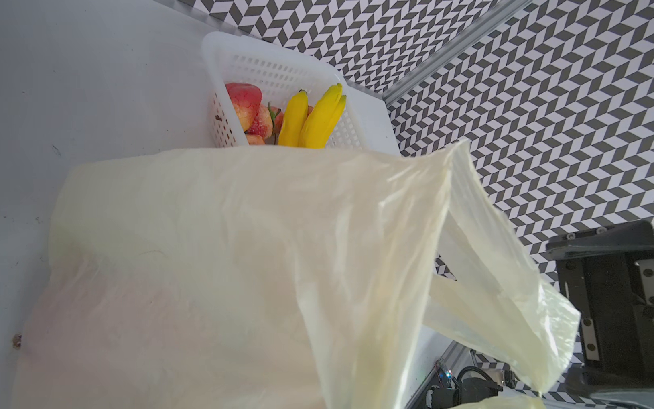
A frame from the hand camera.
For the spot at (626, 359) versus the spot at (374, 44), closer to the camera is the spot at (626, 359).
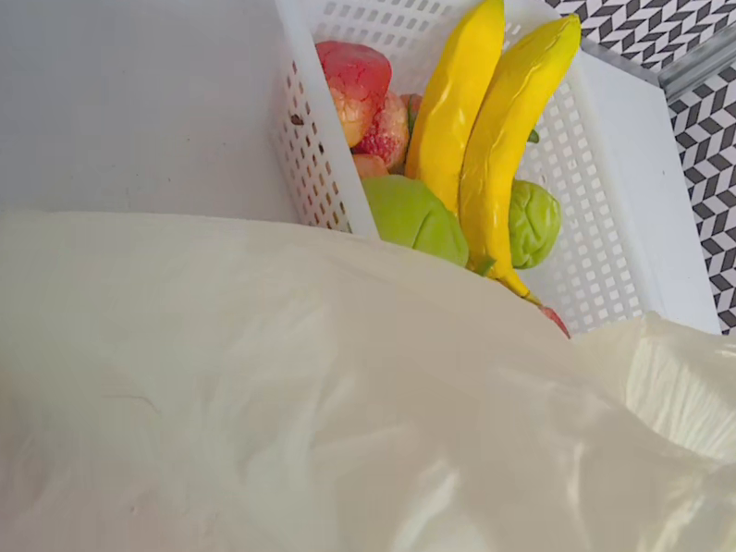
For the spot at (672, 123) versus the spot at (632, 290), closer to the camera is the spot at (632, 290).
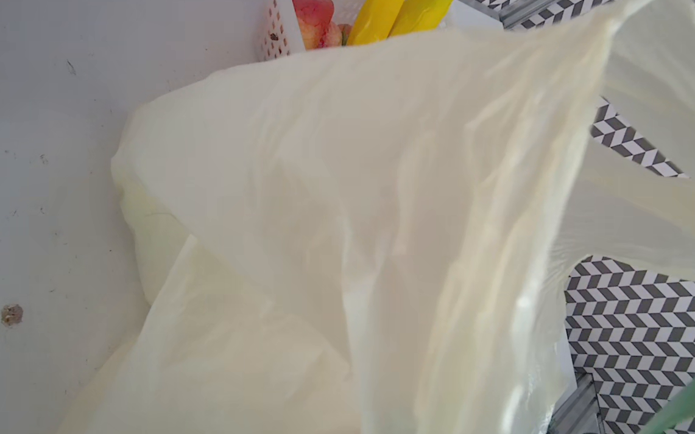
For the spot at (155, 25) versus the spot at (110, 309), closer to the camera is the spot at (110, 309).
